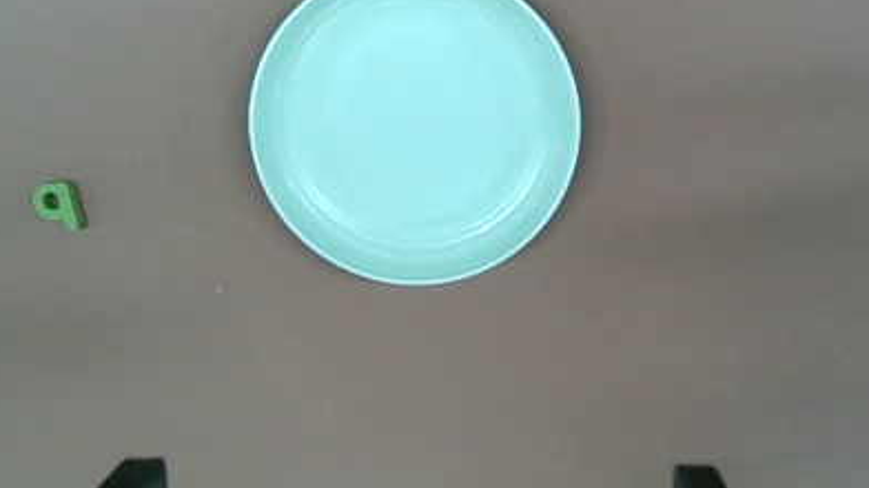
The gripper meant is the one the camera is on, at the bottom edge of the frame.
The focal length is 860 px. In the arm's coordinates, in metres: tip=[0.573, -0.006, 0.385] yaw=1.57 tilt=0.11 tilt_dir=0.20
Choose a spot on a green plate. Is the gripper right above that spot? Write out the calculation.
Green plate: at (415, 123)
Spot straight below the gripper: (447, 134)
Error right in the picture ≈ -0.020 m
Error up in the picture ≈ 0.008 m
Picture right, in the arm's axes = (cos(yaw), sin(yaw)) = (cos(1.57), sin(1.57)) = (0.001, 1.000)
Picture up, in the arm's axes = (-sin(yaw), cos(yaw)) = (-1.000, 0.001)
Move = error right × picture right + error up × picture up = -0.020 × (0.001, 1.000) + 0.008 × (-1.000, 0.001) = (-0.008, -0.020) m
Goal = tip + move = (0.573, -0.006) + (-0.008, -0.020) = (0.565, -0.026) m
Length of the move = √((-0.008)² + (-0.020)²) = 0.022 m
Lined up (within 0.02 m)? 0.022 ≥ 0.02, so no
